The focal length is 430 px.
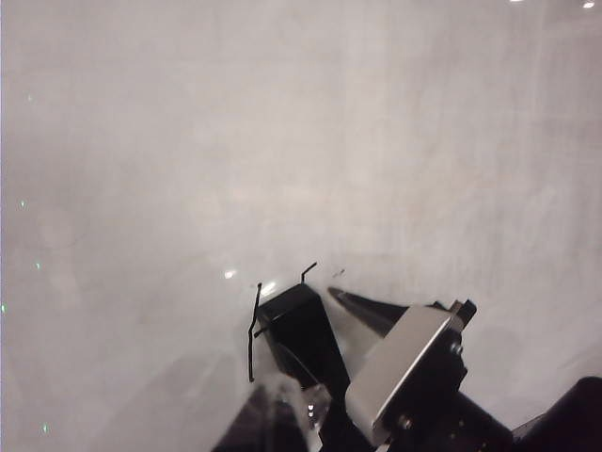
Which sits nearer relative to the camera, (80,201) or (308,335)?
(80,201)

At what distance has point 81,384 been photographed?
0.300 meters

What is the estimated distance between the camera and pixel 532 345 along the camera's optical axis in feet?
1.778

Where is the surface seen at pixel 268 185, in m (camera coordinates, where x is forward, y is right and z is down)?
(0.325, -0.031, -0.031)

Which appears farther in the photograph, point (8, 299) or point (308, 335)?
point (308, 335)

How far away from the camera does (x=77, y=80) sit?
25.1 cm

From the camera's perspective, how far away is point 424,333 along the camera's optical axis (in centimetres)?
21.5

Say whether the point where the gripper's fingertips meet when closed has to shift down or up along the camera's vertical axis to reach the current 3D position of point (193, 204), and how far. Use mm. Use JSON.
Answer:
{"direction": "up", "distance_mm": 54}

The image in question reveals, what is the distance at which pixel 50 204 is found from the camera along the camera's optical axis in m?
0.262

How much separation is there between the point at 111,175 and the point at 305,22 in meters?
0.169

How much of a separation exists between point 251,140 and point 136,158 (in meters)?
0.079

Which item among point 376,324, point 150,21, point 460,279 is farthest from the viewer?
point 460,279

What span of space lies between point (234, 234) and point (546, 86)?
0.350m

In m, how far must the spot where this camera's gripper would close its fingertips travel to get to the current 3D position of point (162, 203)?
0.223

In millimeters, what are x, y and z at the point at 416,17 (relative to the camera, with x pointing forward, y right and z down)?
(345, 86, -168)

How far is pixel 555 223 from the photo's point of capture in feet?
1.641

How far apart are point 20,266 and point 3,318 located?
3.6cm

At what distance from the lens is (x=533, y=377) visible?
0.562 metres

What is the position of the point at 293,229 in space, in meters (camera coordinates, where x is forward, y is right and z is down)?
(0.344, -0.013, 0.002)

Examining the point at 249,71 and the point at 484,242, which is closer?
the point at 249,71

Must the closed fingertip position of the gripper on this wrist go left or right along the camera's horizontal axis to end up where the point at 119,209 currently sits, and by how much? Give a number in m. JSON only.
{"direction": "left", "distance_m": 0.115}

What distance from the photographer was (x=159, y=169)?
0.285 meters

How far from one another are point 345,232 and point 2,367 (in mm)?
262

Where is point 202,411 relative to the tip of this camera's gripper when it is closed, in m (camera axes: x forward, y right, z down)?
(0.255, -0.077, 0.112)

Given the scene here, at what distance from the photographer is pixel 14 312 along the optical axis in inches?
10.58

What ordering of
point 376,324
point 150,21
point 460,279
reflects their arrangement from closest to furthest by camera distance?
1. point 150,21
2. point 376,324
3. point 460,279

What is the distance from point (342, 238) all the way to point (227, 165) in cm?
12.2
